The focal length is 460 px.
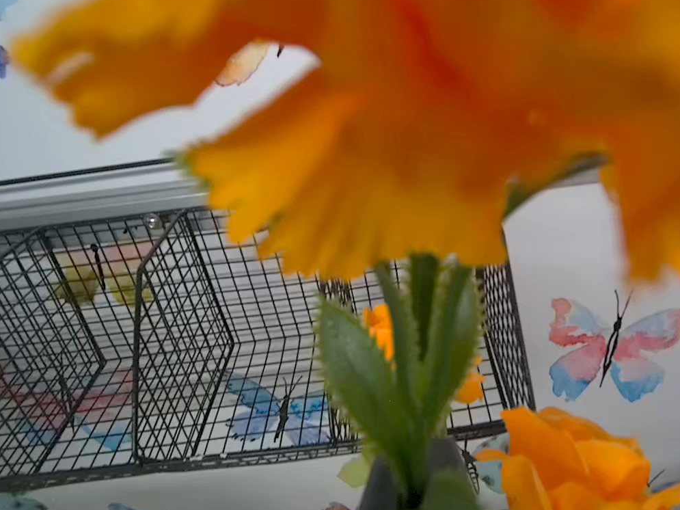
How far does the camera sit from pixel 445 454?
0.265 feet

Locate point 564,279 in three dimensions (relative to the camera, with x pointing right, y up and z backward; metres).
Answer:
(0.213, -0.022, -0.411)

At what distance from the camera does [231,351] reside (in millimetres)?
468

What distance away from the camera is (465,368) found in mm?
80

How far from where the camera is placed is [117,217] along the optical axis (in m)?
0.384

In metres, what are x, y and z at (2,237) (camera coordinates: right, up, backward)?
(-0.258, 0.016, -0.398)

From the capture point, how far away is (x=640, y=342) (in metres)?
0.431

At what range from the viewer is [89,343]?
0.474 m

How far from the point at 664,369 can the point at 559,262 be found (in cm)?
17.1

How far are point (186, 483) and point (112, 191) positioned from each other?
33.9 cm

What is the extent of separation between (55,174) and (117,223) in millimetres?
58

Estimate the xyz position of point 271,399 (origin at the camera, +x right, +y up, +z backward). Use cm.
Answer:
(-6.4, -13.2, -48.8)

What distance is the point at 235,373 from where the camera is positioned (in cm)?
48.3

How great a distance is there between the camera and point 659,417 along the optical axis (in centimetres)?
46.4

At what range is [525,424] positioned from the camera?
172 millimetres
